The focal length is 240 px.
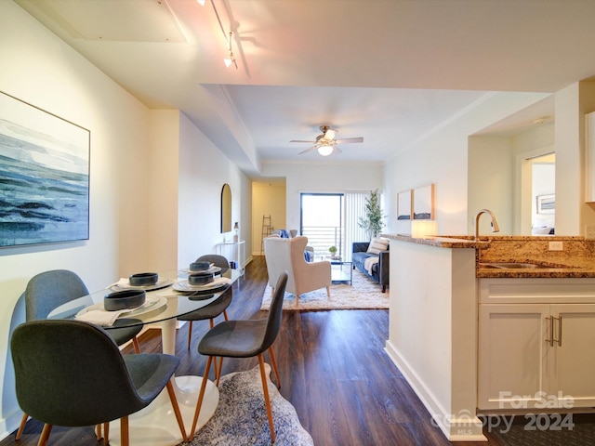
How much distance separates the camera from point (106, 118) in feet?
6.75

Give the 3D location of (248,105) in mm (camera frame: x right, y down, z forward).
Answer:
(-657, -1583, 3203)

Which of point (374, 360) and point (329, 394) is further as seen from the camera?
point (374, 360)

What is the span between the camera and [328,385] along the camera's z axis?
5.87ft

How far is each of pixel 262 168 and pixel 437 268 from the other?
5.28 m

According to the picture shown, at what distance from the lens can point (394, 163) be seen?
18.4ft

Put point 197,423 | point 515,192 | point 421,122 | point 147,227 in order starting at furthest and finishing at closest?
point 421,122 > point 515,192 > point 147,227 > point 197,423

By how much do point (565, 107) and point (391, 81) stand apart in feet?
5.26

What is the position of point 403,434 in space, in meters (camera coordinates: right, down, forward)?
(0.62, 1.23, 1.38)

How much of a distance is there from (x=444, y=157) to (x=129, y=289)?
427 cm

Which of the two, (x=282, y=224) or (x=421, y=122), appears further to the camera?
(x=282, y=224)

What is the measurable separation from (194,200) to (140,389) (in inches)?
95.2

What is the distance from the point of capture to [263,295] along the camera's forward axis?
154 inches

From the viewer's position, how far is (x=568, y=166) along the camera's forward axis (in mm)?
2080

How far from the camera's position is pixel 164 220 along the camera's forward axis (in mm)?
2629

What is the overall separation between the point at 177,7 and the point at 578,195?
329 cm

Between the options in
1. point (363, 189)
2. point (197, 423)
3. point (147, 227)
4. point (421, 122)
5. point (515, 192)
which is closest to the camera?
point (197, 423)

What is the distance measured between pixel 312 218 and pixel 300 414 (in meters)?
5.40

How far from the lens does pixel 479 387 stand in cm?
143

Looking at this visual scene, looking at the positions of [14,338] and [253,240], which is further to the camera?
[253,240]

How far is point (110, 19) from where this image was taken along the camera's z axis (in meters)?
1.43

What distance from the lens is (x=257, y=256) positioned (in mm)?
7996

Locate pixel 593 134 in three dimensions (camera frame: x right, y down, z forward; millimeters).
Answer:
(2406, -721, 1934)
